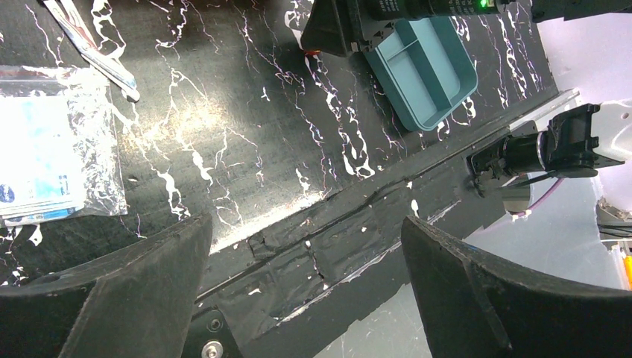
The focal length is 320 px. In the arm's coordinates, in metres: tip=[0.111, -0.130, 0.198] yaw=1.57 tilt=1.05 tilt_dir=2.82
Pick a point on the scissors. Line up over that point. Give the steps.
Scissors: pixel (71, 22)
Where the gripper would land: (215, 215)
Offset right in the image ~ -0.125 m
Offset up in the image ~ 0.163 m
Image right, in the arm's axes = (cos(yaw), sin(yaw)) = (cos(1.57), sin(1.57)) = (0.001, 1.000)
Image up, in the arm's axes = (-sin(yaw), cos(yaw)) = (-1.000, 0.001)
Move = offset right * image right + offset up * image up = -0.125 * (0.001, 1.000) + 0.163 * (-1.000, 0.001) = (-0.163, -0.125) m
New position = tip + move = (0.111, -0.130) + (-0.163, -0.125) = (-0.052, -0.255) m
Length of the move = sqrt((-0.163)**2 + (-0.125)**2) = 0.205 m
Lined up before moving (within 0.02 m)? 0.205 >= 0.02, so no
